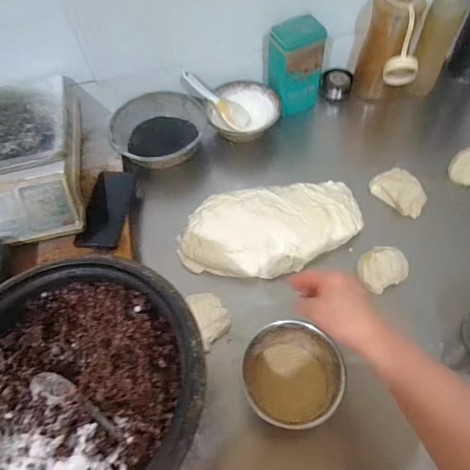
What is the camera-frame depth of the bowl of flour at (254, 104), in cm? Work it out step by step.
Opposite edges: (204, 103), (280, 103)
True size across the view ≈ 15.8 cm
Size in the image = 280 − 204 = 76 px
Focal length ≈ 380 px
Distance from the camera = focal length × true size / size in the image = 380 × 15.8 / 76 = 79.0 cm
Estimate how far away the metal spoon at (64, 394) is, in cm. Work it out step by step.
Opposite edges: (29, 386), (122, 433)
True size across the view ≈ 11.1 cm
Size in the image = √((122 − 29)² + (433 − 386)²) = 104 px
Distance from the camera = focal length × true size / size in the image = 380 × 11.1 / 104 = 40.6 cm
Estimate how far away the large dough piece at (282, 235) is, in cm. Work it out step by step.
Opposite edges: (176, 243), (364, 221)
True size across the view ≈ 33.2 cm
Size in the image = √((364 − 176)² + (243 − 221)²) = 189 px
Distance from the camera = focal length × true size / size in the image = 380 × 33.2 / 189 = 66.8 cm
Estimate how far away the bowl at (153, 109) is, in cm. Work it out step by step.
Opposite edges: (109, 127), (207, 127)
True size across the view ≈ 19.9 cm
Size in the image = 207 − 109 = 98 px
Distance from the camera = focal length × true size / size in the image = 380 × 19.9 / 98 = 77.2 cm
